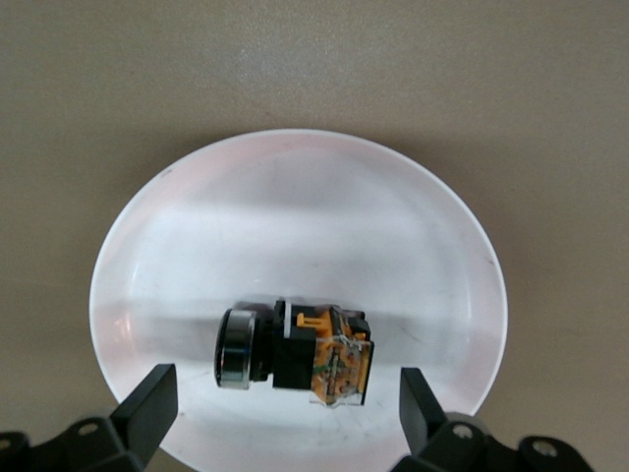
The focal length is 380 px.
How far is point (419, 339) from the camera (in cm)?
18.8
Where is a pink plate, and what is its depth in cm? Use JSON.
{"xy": [295, 226], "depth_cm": 17.2}
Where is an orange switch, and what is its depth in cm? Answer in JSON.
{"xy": [295, 356], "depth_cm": 15.9}
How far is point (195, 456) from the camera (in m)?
0.196
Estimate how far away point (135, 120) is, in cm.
16.1
